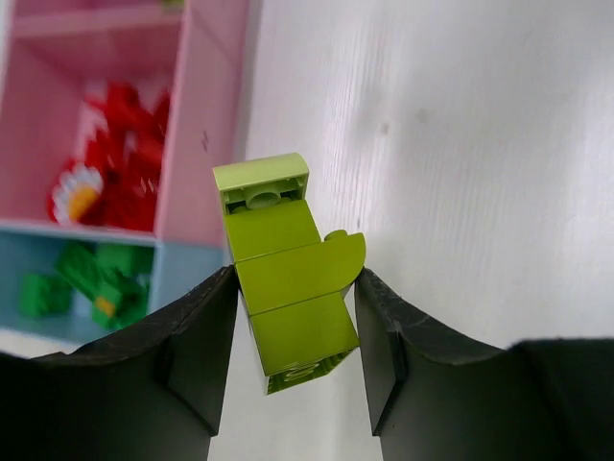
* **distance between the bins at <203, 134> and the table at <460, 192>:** 0.180 meters.
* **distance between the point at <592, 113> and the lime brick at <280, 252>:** 0.229 meters.
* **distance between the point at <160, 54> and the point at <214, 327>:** 0.256 meters.
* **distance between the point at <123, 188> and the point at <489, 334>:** 0.285 meters.
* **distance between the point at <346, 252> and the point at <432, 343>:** 0.063 meters.
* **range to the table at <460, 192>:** 0.250 meters.
